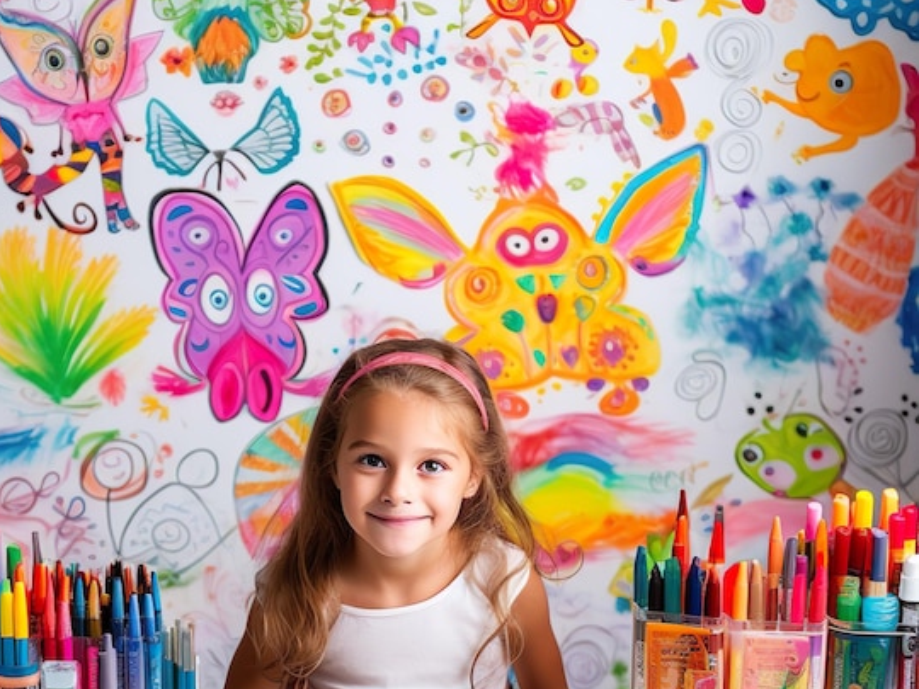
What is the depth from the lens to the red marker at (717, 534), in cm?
141.1
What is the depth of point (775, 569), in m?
1.35
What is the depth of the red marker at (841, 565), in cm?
138.6
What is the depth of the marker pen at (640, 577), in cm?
136.8
